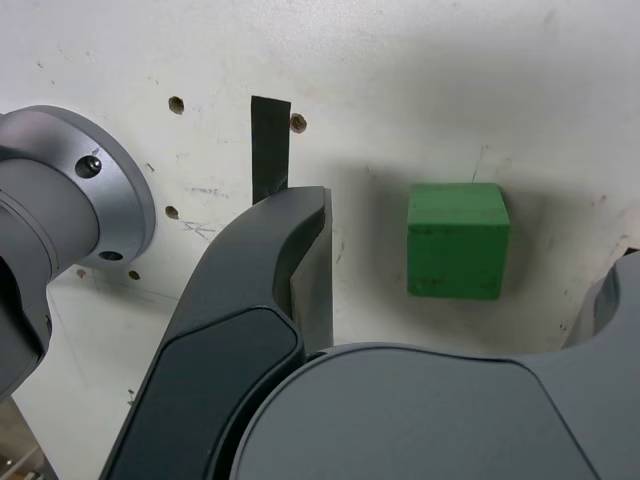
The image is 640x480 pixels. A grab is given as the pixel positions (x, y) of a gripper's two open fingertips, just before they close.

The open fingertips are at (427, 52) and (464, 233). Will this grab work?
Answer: No

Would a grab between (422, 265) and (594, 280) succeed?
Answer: No

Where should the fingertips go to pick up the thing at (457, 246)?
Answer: [[386, 225], [520, 226]]

